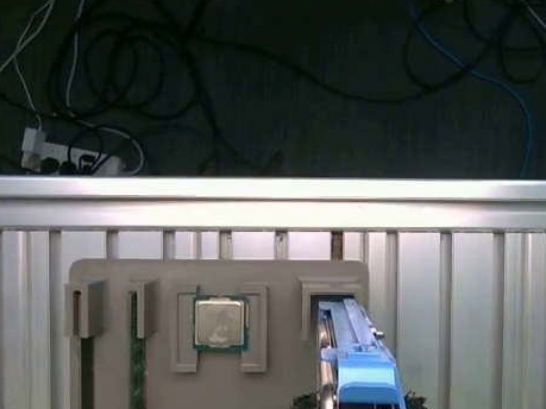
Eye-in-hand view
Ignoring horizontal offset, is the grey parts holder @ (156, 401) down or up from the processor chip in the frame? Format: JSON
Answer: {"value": "down"}
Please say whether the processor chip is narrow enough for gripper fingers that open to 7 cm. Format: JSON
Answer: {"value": true}
